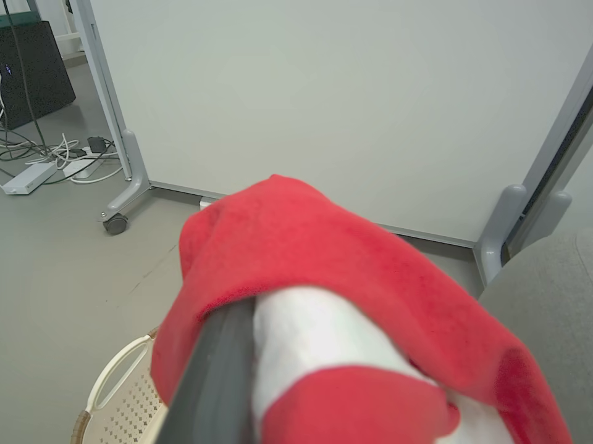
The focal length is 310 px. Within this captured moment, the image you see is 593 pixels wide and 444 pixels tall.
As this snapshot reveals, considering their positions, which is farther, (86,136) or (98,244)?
(86,136)

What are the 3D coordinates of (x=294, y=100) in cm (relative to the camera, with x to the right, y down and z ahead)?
(-0.5, -25.8, 63.5)

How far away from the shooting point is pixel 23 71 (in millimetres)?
1358

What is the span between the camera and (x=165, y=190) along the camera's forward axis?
99.9cm

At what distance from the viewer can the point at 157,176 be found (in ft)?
2.910

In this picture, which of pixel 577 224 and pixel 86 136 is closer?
pixel 577 224

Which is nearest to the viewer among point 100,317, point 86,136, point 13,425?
point 13,425

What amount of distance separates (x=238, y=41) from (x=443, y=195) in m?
0.539

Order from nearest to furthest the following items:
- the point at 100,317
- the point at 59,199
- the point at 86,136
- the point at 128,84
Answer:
the point at 100,317 → the point at 128,84 → the point at 59,199 → the point at 86,136

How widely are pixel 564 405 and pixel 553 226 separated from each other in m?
0.515

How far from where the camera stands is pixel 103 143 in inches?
46.03

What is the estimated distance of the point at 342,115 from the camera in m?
0.629

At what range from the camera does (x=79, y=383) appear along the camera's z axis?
19.78 inches

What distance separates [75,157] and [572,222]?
61.69 inches

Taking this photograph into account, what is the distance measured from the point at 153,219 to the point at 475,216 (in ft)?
2.770

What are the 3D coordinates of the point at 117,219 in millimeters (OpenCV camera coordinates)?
(-503, -8, 802)

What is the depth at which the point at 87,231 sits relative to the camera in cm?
82.1

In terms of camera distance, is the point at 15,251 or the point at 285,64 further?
the point at 15,251

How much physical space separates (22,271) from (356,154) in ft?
2.862

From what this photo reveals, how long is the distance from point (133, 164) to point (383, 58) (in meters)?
0.723

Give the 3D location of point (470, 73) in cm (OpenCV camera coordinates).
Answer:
(29.7, -25.4, 52.8)

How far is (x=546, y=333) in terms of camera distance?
310 millimetres

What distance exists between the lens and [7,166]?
1.101 meters
